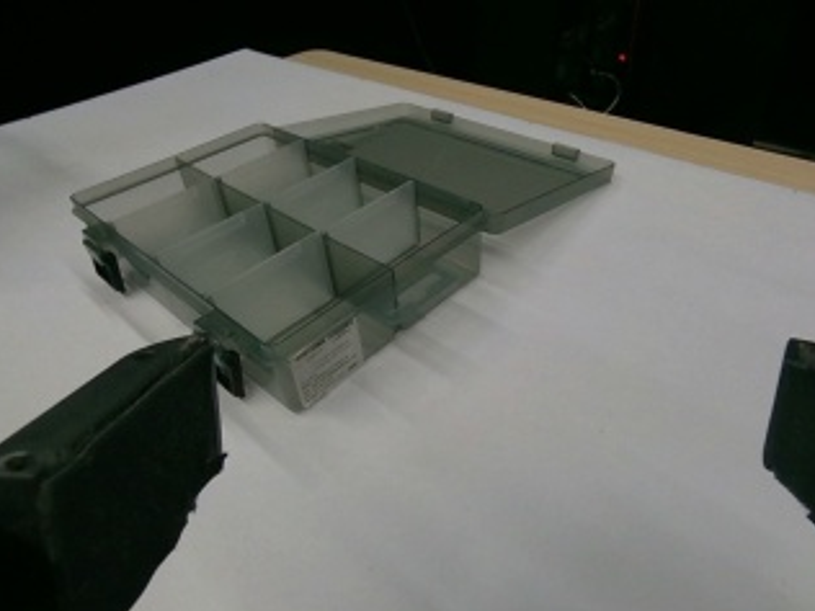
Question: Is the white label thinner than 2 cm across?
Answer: no

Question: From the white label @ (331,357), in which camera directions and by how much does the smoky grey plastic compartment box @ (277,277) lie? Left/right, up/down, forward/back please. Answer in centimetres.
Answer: left by 2.9, up by 3.5, forward by 2.2

